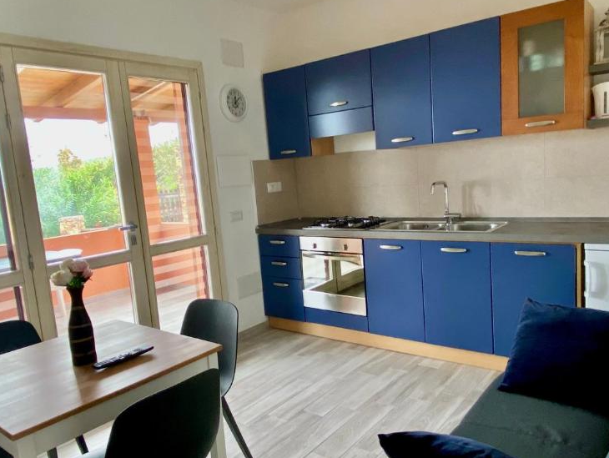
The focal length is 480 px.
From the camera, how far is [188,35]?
3.64 m

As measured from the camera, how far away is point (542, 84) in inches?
115

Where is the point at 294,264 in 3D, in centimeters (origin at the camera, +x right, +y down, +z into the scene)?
(-9, 29, 397)

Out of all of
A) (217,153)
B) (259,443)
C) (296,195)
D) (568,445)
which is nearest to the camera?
(568,445)

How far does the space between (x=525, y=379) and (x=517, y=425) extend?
245mm

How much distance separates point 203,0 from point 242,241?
1896 millimetres

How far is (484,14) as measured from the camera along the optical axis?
3378 mm

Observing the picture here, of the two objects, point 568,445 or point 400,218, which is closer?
point 568,445

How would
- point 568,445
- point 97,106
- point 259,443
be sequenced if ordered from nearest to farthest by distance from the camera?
point 568,445 < point 259,443 < point 97,106

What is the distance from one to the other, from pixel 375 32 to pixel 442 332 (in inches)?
93.9

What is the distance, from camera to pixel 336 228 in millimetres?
3721

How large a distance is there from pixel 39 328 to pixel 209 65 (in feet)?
7.40

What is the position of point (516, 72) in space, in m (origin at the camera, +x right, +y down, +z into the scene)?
(1.30, -0.95, 2.99)

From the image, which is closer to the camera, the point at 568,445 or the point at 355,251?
the point at 568,445

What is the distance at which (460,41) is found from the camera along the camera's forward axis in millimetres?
3165

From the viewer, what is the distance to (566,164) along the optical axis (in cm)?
316

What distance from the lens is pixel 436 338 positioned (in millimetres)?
3288

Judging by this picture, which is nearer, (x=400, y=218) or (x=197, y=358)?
(x=197, y=358)

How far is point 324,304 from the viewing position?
3817mm

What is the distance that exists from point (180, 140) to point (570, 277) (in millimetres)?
2762

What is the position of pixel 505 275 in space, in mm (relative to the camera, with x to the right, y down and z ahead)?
(1220, 286, 2931)

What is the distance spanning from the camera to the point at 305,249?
3.85 m

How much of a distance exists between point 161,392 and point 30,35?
7.93ft
